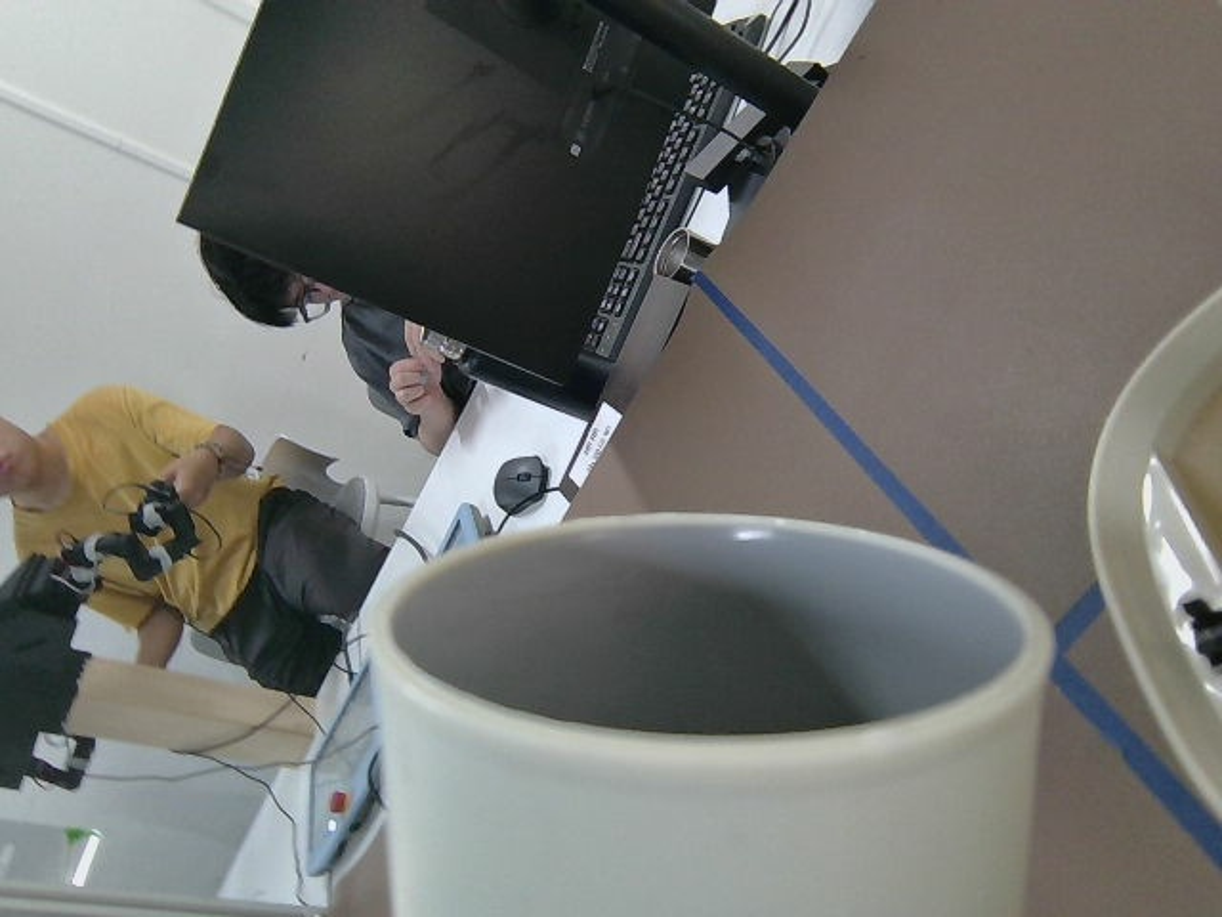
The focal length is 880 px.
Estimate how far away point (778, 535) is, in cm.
14.4
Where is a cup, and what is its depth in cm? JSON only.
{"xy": [663, 715], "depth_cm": 15.4}
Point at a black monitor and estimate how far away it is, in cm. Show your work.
Location: (434, 157)
Endpoints: (237, 65), (633, 220)
Span in the image = sqrt((633 - 237)^2 + (220 - 65)^2) = 425 px
True span ≈ 31.6 cm
Distance from the camera = focal length * true span / span in the image = 880 * 31.6 / 425 = 65.4 cm
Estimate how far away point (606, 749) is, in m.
0.082
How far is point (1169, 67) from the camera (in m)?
0.374
